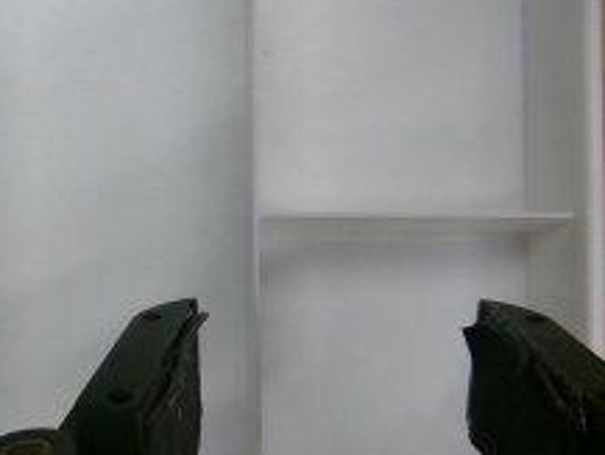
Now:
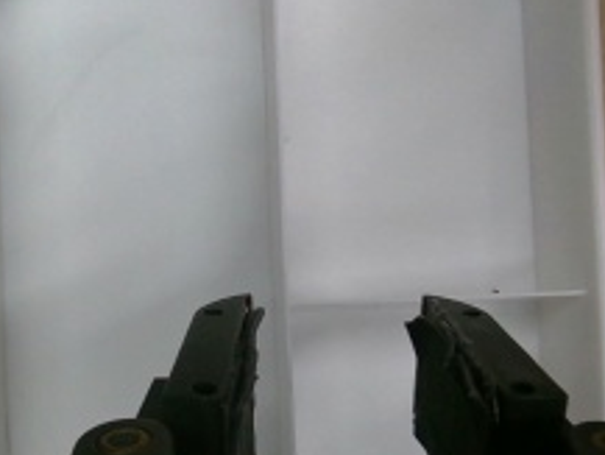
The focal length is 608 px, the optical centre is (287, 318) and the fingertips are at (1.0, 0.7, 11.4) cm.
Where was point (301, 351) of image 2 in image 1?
[273, 277]
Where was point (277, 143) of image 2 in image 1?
[253, 58]
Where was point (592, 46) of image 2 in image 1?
out of view
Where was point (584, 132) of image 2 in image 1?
[579, 46]
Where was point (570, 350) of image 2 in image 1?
[557, 282]
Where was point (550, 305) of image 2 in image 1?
[538, 235]
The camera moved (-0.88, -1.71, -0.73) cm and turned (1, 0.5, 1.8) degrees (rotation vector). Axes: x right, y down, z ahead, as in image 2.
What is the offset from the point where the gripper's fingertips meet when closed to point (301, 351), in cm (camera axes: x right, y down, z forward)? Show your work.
Same point in image 1: (273, 277)
Lens distortion: small
Without the rotation = (273, 277) rotated by (-1, -0.5, -1.8) degrees = (267, 288)
Parallax in y = 288 - 351 = -63 px
Pixels from centre = 288 - 318 = -30 px
Depth = (focal length * move down - pixels from centre * move ahead) / parallax = (608 * (-1.71) - (-30) * (-0.73)) / (-63) = (-1039.68 - 21.9) / (-63) = -1061.58 / (-63) = 16.9 cm
Right of the camera = (x - centre x) * depth / focal length = (301 - 287) * 16.9 / 608 = 0.4 cm
Down from the camera = (y - centre y) * depth / focal length = (351 - 318) * 16.9 / 608 = 0.9 cm
From the fingertips = (right, down, depth) - fingertips = (0.4, 0.9, 16.9) - (1.0, 0.7, 11.4) = (-0.6, 0.2, 5.5) cm
Would closing now pinch that exact spot? no
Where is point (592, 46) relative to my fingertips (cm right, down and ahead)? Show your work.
Same point in image 1: out of view, so can't triangulate
Depth: about 15.7 cm
Right of the camera = (x - centre x) * depth / focal length = (592 - 287) * 15.7 / 608 = 7.9 cm
Down from the camera = (y - centre y) * depth / focal length = (46 - 318) * 15.7 / 608 = -7.0 cm
From the fingertips = (right, down, depth) - fingertips = (7.9, -7.0, 15.7) - (1.0, 0.7, 11.4) = (6.9, -7.7, 4.3) cm
Would closing now pinch that exact spot? no
